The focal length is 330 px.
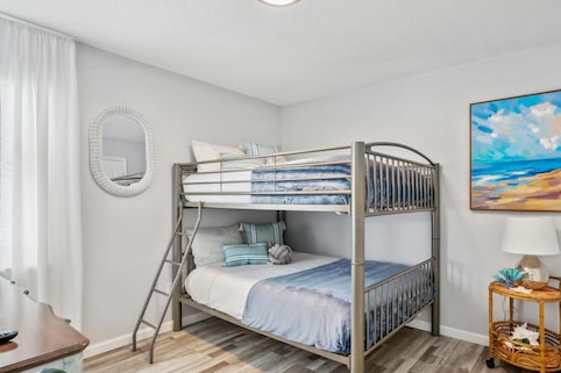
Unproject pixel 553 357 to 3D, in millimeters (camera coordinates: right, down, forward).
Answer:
(1866, 1169, 2031)

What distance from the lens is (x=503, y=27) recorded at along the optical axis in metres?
2.18

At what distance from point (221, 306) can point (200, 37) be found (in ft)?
6.79

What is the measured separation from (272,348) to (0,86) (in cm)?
270

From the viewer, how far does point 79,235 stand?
2.60m

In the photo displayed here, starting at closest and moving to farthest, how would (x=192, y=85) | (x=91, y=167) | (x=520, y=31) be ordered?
(x=520, y=31)
(x=91, y=167)
(x=192, y=85)

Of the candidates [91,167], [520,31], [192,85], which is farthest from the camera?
[192,85]

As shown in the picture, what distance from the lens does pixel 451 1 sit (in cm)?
194

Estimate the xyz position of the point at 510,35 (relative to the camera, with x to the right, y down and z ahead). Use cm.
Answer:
(168, -110, 228)

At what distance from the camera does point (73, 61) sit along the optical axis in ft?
8.68

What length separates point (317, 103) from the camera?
3935mm

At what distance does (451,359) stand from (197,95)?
3.30 m

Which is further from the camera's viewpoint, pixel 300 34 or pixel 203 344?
pixel 203 344

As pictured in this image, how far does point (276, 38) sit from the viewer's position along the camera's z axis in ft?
8.25

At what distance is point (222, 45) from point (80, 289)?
2.15 metres

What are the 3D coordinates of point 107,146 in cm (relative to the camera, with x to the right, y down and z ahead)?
(-140, -32, 288)

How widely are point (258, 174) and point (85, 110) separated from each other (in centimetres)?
145

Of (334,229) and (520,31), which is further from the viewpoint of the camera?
(334,229)

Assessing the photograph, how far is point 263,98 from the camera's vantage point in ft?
13.1

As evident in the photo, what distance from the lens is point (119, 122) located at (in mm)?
2942

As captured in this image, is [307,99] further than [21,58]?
Yes

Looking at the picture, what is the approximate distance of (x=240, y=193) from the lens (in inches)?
103

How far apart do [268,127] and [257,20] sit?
1.97 metres
